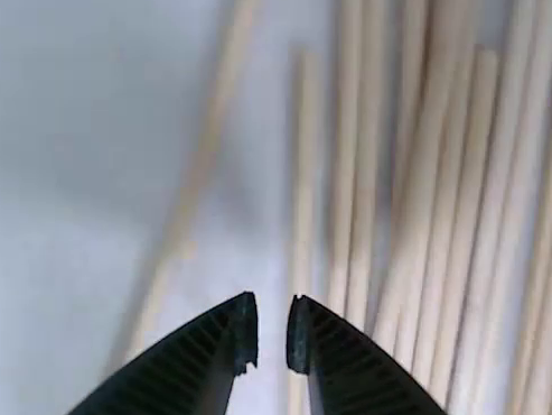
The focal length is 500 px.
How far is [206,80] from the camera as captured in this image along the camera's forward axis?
0.127m

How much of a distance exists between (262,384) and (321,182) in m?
0.066

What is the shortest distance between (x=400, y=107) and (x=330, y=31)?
0.025 meters

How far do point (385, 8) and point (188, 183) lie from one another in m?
0.065

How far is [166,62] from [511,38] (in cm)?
8.4

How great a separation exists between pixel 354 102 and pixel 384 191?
2.5cm

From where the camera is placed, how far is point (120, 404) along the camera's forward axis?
88mm

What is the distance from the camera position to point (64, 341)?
0.483 feet

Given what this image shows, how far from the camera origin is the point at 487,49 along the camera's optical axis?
12.5 centimetres

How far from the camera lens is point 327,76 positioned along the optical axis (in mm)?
127

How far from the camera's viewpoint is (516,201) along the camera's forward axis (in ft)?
0.442

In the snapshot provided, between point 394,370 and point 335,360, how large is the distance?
0.012 metres

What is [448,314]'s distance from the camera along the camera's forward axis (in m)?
0.145

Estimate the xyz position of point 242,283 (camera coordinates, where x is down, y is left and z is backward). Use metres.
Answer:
(0.022, 0.010, -0.143)

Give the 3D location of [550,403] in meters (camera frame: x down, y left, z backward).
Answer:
(0.061, -0.086, -0.156)

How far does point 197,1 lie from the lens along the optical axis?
0.121m

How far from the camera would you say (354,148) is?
132 millimetres

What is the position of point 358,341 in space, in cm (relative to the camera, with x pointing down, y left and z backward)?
(2.9, -1.8, -10.9)
